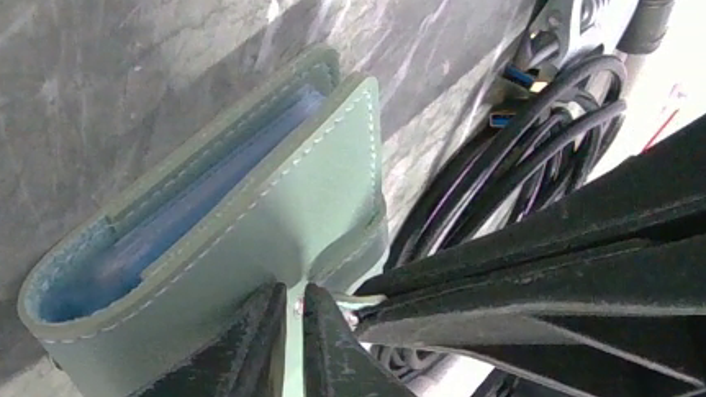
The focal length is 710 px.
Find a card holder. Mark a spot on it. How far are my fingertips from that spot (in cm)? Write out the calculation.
Where the fingertips would meet: at (288, 297), depth ≈ 14.9 cm
Card holder: at (259, 210), depth ≈ 12.4 cm
Forward = object depth - fingertip depth = 12.4 - 14.9 = -2.5 cm
Right of the fingertips ≈ -0.4 cm
Down from the fingertips ≈ -1.8 cm
Straight-line distance = √(forward² + right² + down²) = √((-2.5)² + (-0.4)² + (-1.8)²) = 3.1 cm
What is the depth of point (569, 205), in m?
0.15
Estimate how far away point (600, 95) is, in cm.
28.3
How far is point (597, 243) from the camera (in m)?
0.14
